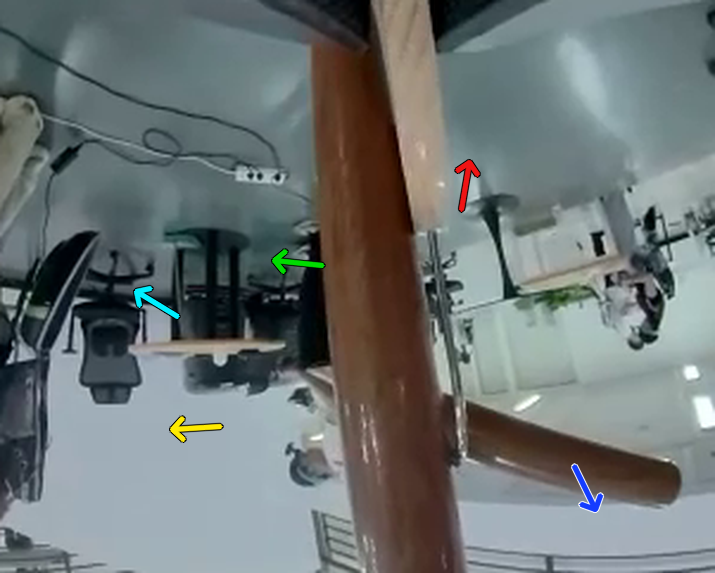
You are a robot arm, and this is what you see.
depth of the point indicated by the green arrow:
3.2 metres
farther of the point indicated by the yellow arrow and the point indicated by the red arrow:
the point indicated by the yellow arrow
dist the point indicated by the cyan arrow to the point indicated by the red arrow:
3.7 metres
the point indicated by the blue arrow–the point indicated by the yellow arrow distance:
4.2 metres
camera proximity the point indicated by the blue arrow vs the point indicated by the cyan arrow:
the point indicated by the blue arrow
